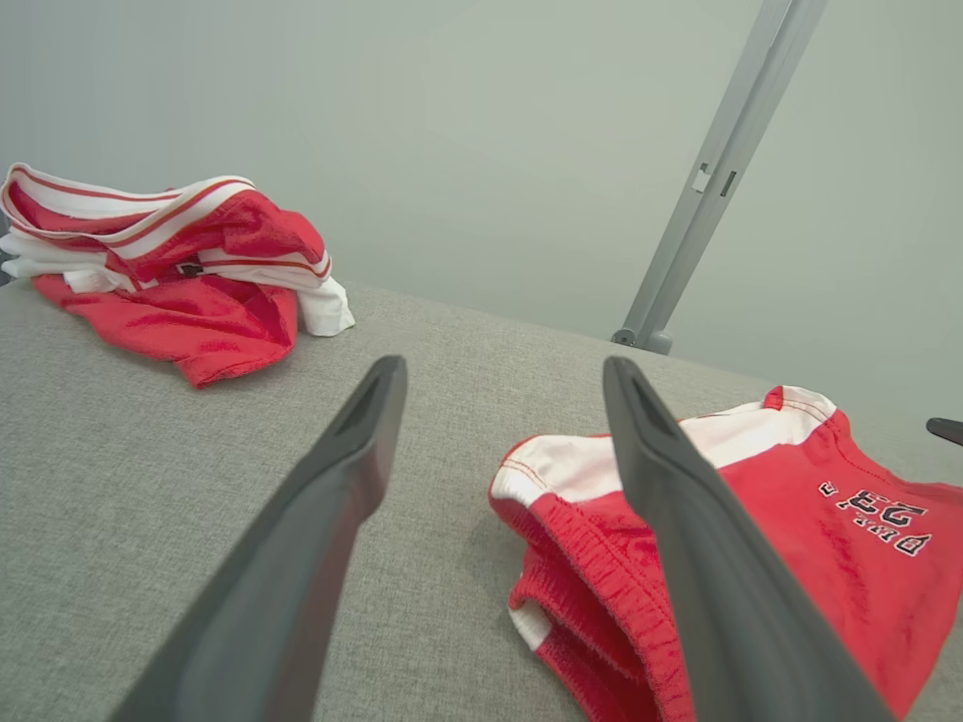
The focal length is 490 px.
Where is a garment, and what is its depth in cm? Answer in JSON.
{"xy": [189, 267], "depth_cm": 29.8}
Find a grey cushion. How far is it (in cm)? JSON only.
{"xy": [63, 482], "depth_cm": 20.3}
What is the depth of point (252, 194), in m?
0.261
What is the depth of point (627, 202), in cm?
63.1
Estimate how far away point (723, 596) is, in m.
0.062
